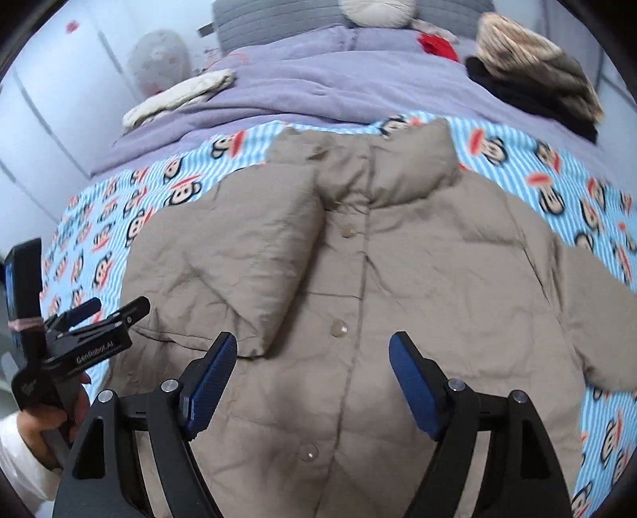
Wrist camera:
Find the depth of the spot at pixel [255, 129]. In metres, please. Around 0.362 metres
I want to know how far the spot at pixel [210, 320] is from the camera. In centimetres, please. Around 21.2 centimetres
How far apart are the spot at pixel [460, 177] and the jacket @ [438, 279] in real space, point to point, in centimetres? Around 12.4 centimetres
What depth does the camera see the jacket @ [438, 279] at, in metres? Around 0.194 metres
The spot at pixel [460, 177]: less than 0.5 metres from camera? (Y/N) Y
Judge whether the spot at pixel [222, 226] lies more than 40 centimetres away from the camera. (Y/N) N
